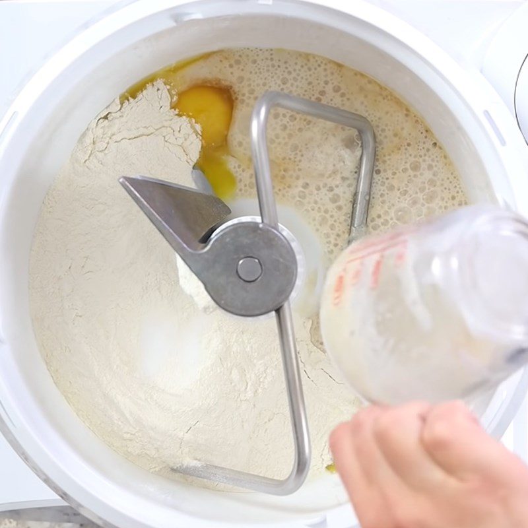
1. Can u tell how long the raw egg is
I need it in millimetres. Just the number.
69
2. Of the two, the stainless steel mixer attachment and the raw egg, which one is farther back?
raw egg
